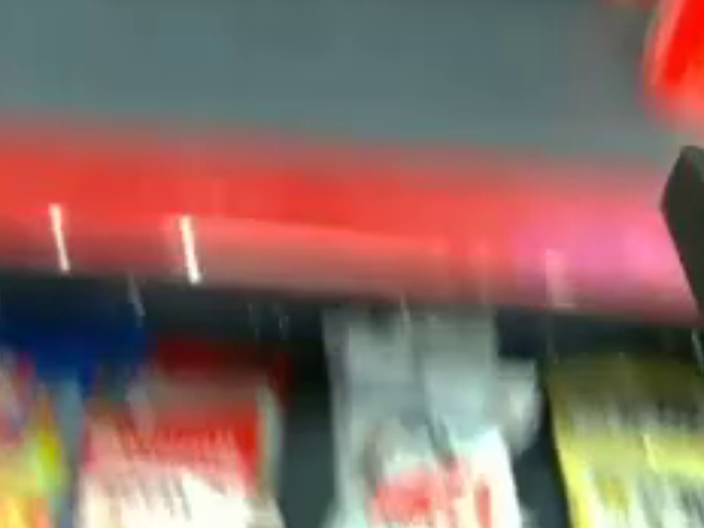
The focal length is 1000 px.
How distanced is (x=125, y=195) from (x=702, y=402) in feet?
2.036

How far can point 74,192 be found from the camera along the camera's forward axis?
1.128ft

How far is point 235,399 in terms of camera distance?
763 mm

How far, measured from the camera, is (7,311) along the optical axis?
2.562 ft

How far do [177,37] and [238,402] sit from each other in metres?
0.409

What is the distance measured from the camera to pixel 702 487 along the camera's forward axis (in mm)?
780

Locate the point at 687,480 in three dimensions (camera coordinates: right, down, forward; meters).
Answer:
(0.240, 0.158, 0.780)

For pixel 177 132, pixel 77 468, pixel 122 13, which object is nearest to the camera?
pixel 177 132

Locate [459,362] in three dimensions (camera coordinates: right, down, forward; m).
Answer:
(0.078, 0.076, 0.788)

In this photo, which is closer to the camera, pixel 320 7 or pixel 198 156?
pixel 198 156

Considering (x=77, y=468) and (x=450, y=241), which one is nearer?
(x=450, y=241)

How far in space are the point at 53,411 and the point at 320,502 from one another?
8.11 inches

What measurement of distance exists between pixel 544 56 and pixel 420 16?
0.056 metres

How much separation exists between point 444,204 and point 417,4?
13.0 centimetres

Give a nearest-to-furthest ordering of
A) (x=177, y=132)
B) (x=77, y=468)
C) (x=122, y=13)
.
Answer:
1. (x=177, y=132)
2. (x=122, y=13)
3. (x=77, y=468)

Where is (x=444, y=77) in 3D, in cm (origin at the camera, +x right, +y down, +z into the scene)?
(3.4, -7.2, 39.2)

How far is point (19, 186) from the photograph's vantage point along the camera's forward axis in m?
0.342

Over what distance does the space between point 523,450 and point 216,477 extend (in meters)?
0.241

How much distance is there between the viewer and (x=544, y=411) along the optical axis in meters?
0.818

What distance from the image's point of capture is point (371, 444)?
720 mm

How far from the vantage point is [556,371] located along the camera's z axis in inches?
33.21

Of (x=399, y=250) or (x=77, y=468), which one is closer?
(x=399, y=250)

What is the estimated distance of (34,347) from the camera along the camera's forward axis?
0.755 m
